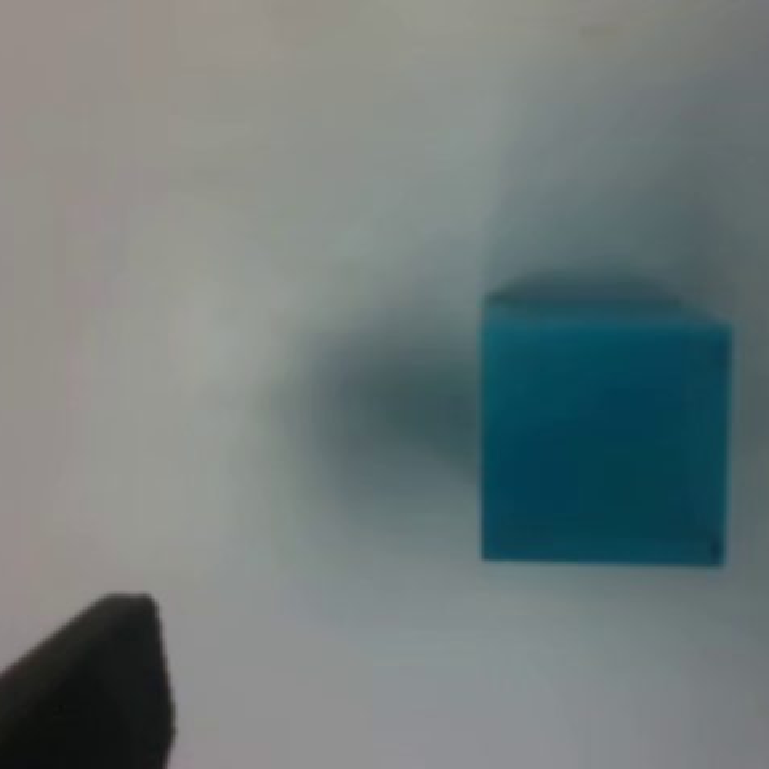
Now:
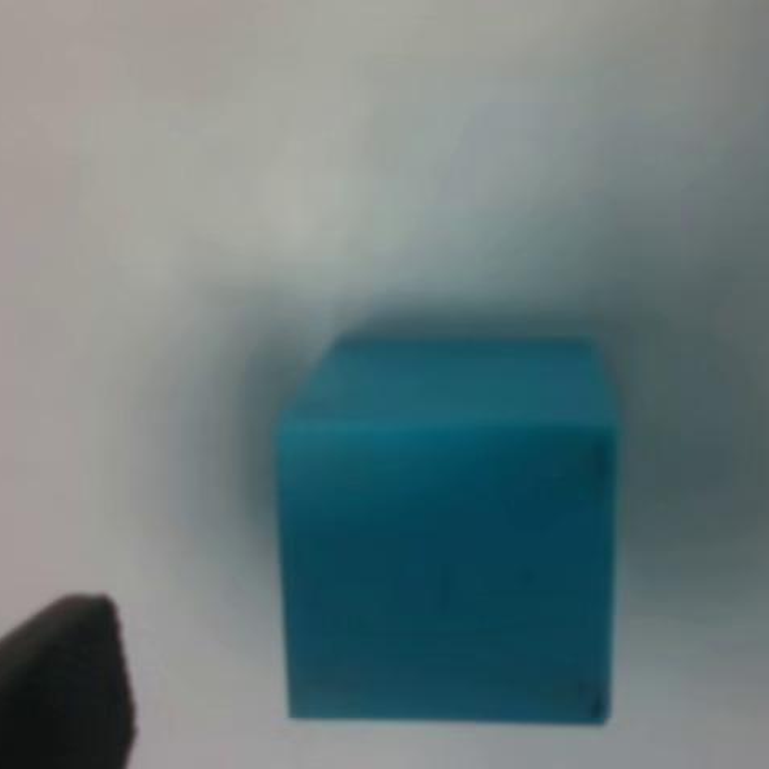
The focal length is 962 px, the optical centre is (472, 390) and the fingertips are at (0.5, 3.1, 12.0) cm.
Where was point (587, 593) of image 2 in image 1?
[709, 460]
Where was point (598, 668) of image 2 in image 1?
[716, 519]
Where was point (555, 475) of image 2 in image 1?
[687, 369]
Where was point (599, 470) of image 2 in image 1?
[719, 361]
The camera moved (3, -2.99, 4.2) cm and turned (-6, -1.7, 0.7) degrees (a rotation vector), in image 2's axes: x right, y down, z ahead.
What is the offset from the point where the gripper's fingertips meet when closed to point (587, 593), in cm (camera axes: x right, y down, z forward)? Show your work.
Same point in image 1: (709, 460)
Lens distortion: small
Corrected for the turn = (709, 460) rotated by (6, 1.7, -0.7) degrees = (739, 356)
Shift in y = 356 - 593 = -237 px
Pixels from centre = 356 - 390 = -34 px
Depth = (focal length * move down - pixels from centre * move ahead) / shift = (962 * (-2.99) - (-34) * 4.2) / (-237) = (-2876.38 - (-142.8)) / (-237) = -2733.58 / (-237) = 11.5 cm
Right of the camera = (x - centre x) * depth / focal length = (587 - 472) * 11.5 / 962 = 1.4 cm
Down from the camera = (y - centre y) * depth / focal length = (593 - 390) * 11.5 / 962 = 2.4 cm
Offset = (right, down, depth) - fingertips = (1.4, 2.4, 11.5) - (0.5, 3.1, 12.0) = (0.9, -0.7, -0.5) cm
Would closing now pinch that exact spot? yes
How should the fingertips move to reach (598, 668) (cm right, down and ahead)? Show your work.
Same point in image 1: (716, 519)
Lens distortion: small
Corrected for the turn = (716, 519) rotated by (6, 1.7, -0.7) degrees = (745, 415)
Shift in y = 415 - 668 = -253 px
Pixels from centre = 415 - 390 = 25 px
Depth = (focal length * move down - pixels from centre * move ahead) / shift = (962 * (-2.99) - 25 * 4.2) / (-253) = (-2876.38 - 105) / (-253) = -2981.38 / (-253) = 11.8 cm
Right of the camera = (x - centre x) * depth / focal length = (598 - 472) * 11.8 / 962 = 1.5 cm
Down from the camera = (y - centre y) * depth / focal length = (668 - 390) * 11.8 / 962 = 3.4 cm
Offset = (right, down, depth) - fingertips = (1.5, 3.4, 11.8) - (0.5, 3.1, 12.0) = (1.0, 0.3, -0.2) cm
Would closing now pinch that exact spot? yes
